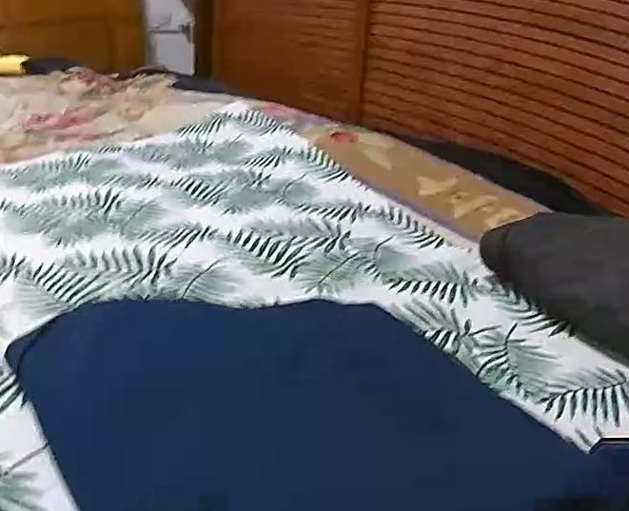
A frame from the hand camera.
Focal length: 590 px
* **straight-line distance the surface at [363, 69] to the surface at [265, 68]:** 0.40 m
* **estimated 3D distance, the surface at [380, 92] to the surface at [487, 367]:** 0.87 m
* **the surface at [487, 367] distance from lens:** 0.45 m
